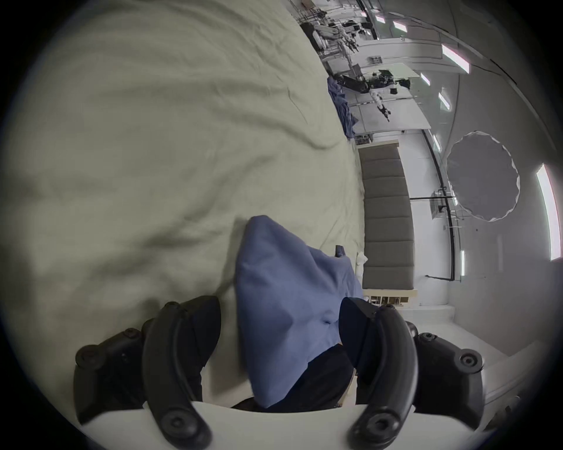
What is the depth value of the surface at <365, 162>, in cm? Close to 116 centimetres.
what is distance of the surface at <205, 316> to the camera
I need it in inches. 3 inches.
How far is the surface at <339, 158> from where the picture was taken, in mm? Somewhere near 459 millimetres.
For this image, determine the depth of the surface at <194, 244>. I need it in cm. Looks like 8 centimetres.
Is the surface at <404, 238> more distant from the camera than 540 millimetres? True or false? True
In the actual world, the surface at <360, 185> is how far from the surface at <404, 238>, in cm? 46 centimetres or so.
